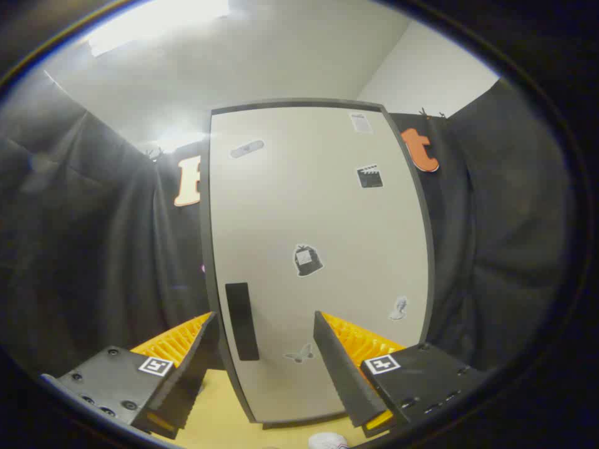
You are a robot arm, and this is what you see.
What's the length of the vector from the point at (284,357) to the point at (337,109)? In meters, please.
About 0.452 m
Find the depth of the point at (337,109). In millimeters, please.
About 304 mm
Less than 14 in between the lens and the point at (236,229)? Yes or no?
Yes
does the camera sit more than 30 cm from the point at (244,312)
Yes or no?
No
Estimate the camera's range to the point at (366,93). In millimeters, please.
About 1608 mm
